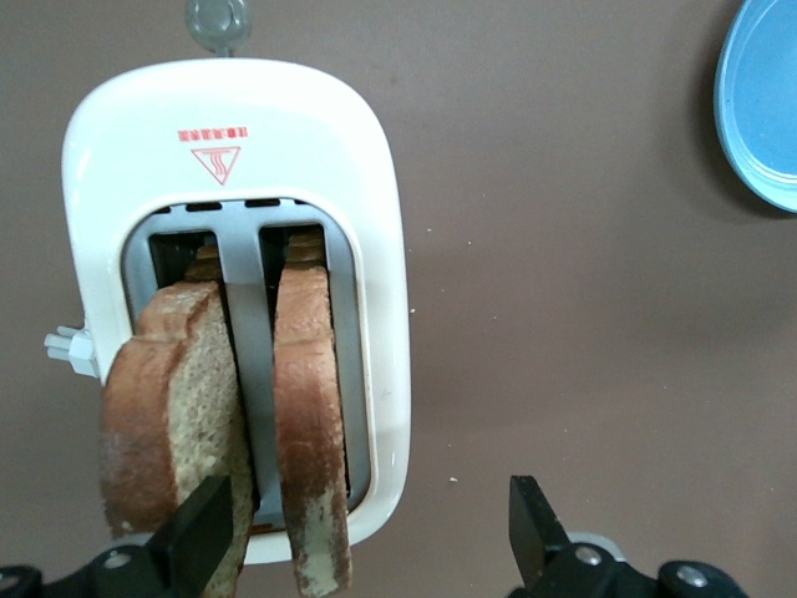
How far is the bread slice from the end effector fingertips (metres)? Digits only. 0.049
